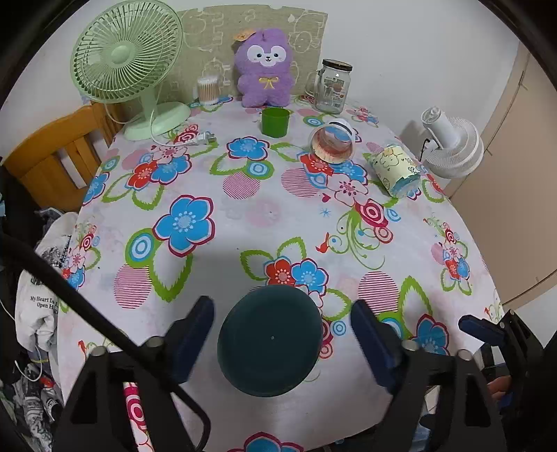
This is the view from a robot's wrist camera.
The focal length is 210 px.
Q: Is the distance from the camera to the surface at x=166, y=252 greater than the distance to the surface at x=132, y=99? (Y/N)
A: N
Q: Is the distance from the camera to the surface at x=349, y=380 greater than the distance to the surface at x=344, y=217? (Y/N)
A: N
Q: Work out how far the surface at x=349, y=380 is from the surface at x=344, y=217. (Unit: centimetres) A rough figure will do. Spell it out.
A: twenty-one centimetres
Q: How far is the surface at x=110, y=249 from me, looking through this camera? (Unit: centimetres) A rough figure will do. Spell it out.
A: twenty-two centimetres
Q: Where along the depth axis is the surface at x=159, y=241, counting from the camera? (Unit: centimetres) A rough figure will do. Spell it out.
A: twenty-four centimetres
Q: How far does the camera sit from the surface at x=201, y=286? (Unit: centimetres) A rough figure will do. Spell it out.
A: twenty-two centimetres
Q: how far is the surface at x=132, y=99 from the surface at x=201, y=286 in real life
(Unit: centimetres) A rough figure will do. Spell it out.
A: fifty-seven centimetres
